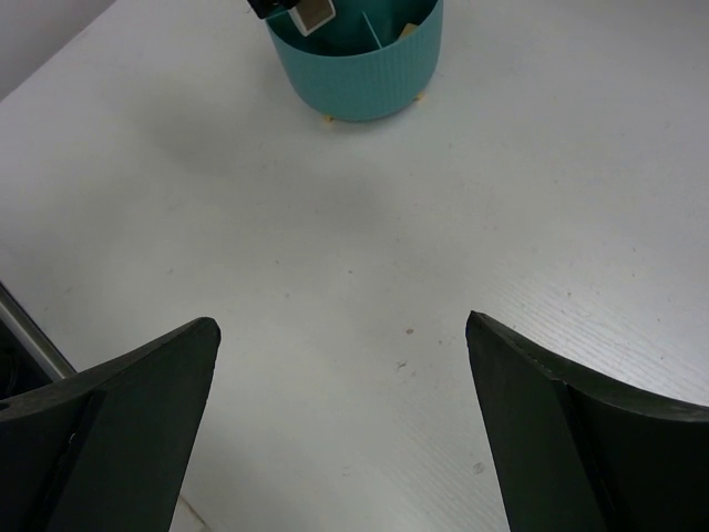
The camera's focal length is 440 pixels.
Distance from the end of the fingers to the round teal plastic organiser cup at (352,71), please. 25.0 cm
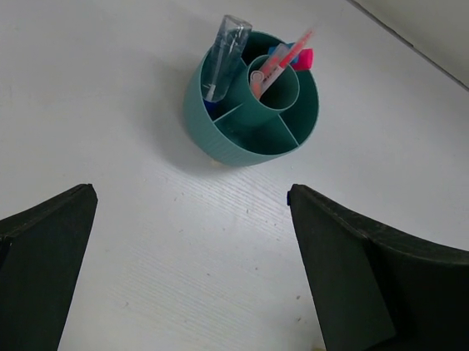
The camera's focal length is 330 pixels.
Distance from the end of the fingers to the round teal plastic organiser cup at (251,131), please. 26.4 cm
